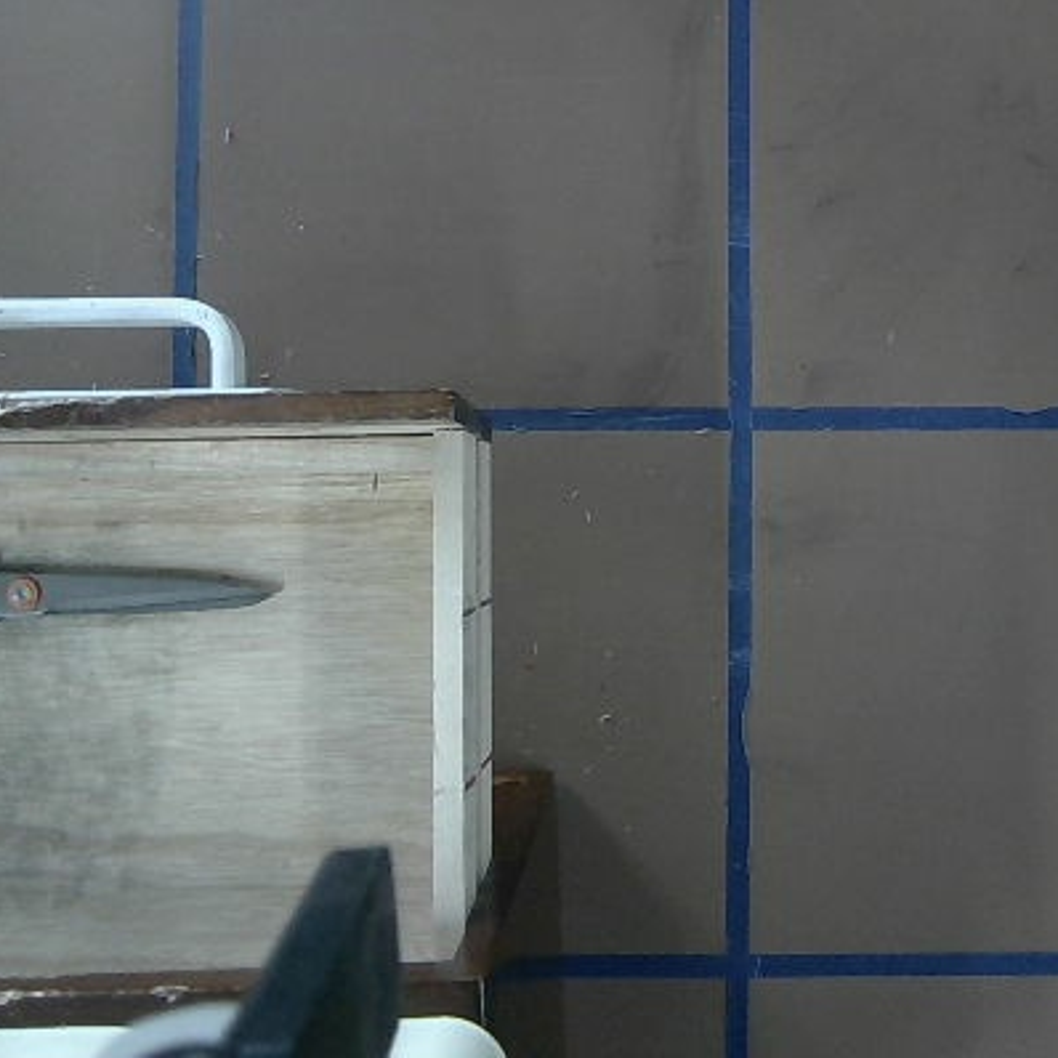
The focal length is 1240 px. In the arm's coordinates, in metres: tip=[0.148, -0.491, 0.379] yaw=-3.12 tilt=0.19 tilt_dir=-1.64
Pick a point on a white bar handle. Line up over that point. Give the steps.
White bar handle: pixel (41, 312)
Going straight down, the gripper lands at: (692, 627)
Gap right in the image ≈ -0.209 m
Gap up in the image ≈ 0.116 m
Image right, in the arm's axes = (cos(yaw), sin(yaw)) = (cos(-3.12), sin(-3.12)) = (-1.000, -0.022)
Image up, in the arm's axes = (-sin(yaw), cos(yaw)) = (0.022, -1.000)
Move = gap right · image right + gap up · image up = -0.209 · (-1.000, -0.022) + 0.116 · (0.022, -1.000) = (0.212, -0.111) m
New position = tip + move = (0.148, -0.491) + (0.212, -0.111) = (0.360, -0.602) m
Distance to move = √(0.212² + (-0.111)²) = 0.239 m
Lined up before the move (within 0.02 m)? 0.239 ≥ 0.02, so no
